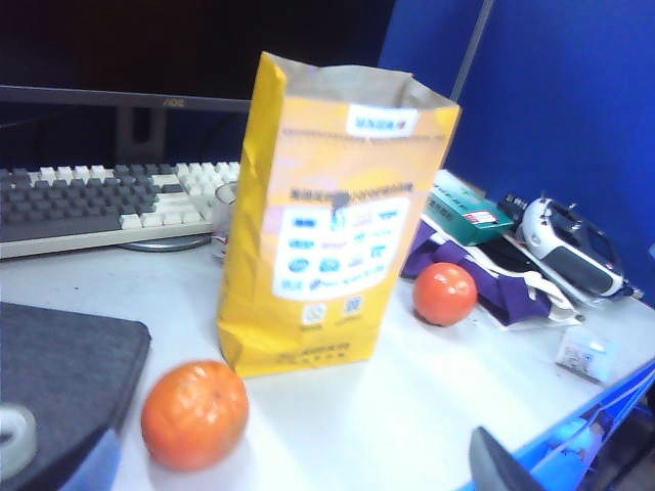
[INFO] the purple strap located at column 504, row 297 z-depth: 61.4 centimeters
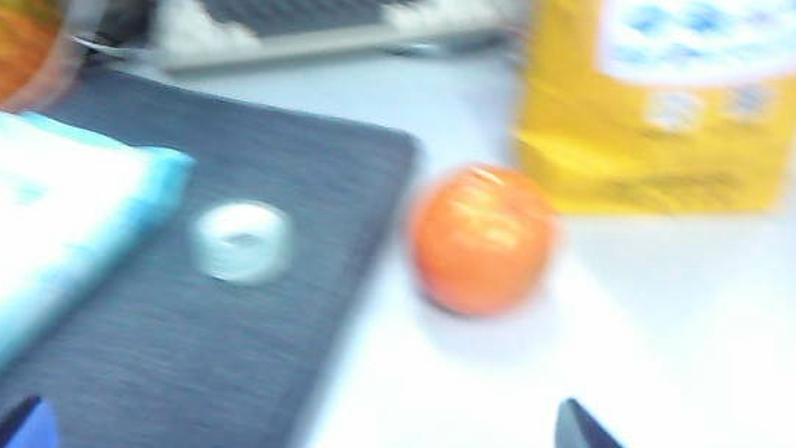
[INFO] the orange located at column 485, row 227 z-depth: 31.5 centimeters
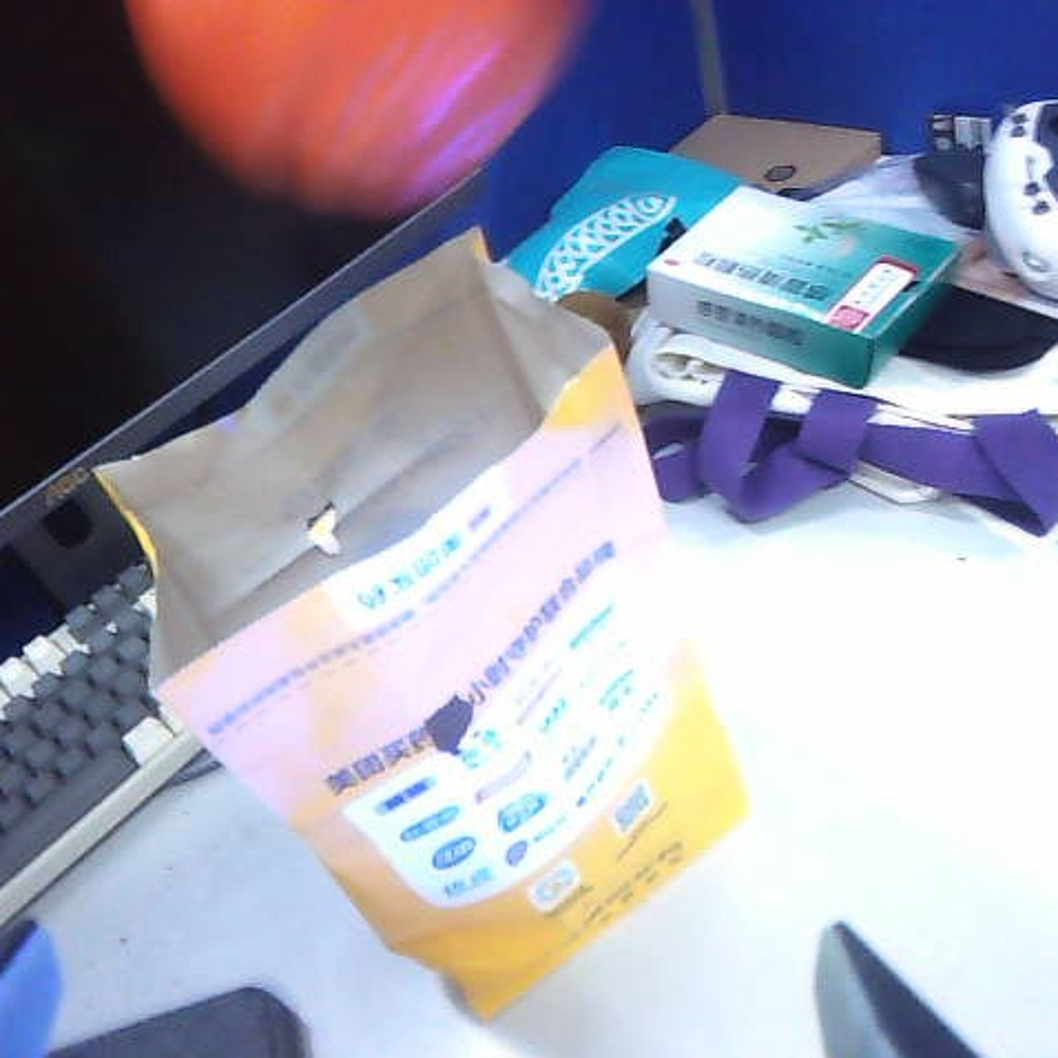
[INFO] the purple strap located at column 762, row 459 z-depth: 58.4 centimeters
